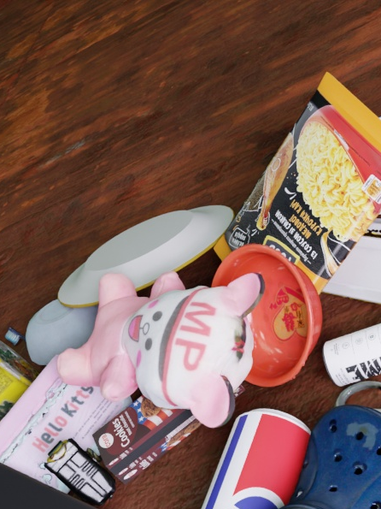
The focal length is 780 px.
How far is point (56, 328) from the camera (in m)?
0.894
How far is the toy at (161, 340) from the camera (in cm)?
71.5
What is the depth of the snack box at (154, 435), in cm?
74.0
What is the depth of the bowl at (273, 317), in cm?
72.1
